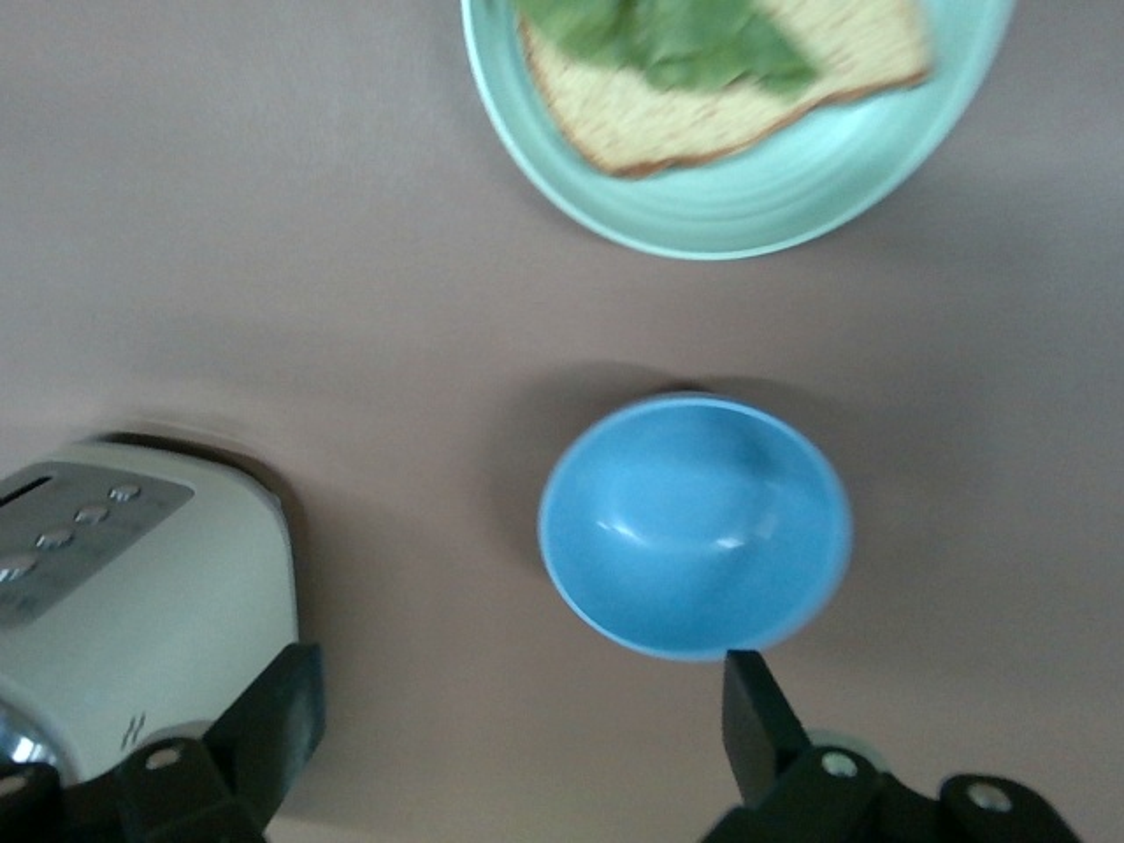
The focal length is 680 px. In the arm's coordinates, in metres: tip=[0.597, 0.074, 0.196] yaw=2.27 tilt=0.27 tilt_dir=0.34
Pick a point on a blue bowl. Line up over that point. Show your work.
Blue bowl: at (696, 518)
Where the gripper would land: (578, 447)
Gap right in the image ≈ 0.058 m
Gap up in the image ≈ -0.050 m
Image right, in the arm's axes = (cos(yaw), sin(yaw)) = (cos(2.27), sin(2.27)) = (-0.644, 0.765)
Image up, in the arm's axes = (-sin(yaw), cos(yaw)) = (-0.765, -0.644)
Move = gap right × image right + gap up × image up = 0.058 × (-0.644, 0.765) + (-0.050) × (-0.765, -0.644) = (0.001, 0.077) m
Target = tip + move = (0.597, 0.074) + (0.001, 0.077) = (0.598, 0.151) m
Length of the move = √(0.001² + 0.077²) = 0.077 m
Already lined up (within 0.02 m)? 0.077 ≥ 0.02, so no
